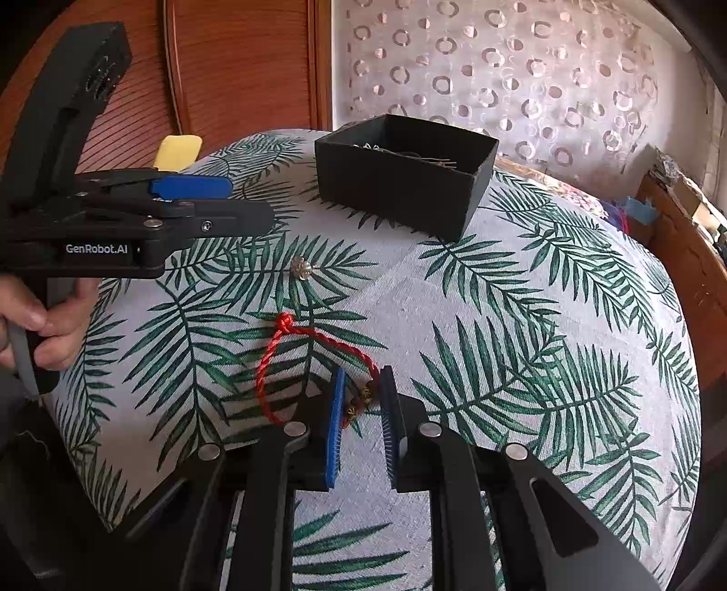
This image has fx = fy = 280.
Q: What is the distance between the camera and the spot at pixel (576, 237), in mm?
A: Depth: 213 mm.
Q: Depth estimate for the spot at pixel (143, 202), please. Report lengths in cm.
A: Roughly 7.9 cm.
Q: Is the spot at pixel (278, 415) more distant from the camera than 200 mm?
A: No.
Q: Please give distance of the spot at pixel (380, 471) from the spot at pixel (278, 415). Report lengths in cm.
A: Estimated: 5.2 cm.
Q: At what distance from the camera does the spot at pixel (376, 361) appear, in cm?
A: 13.7 cm from the camera.
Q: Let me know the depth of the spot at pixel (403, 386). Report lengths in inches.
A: Somewhere near 5.1 in.
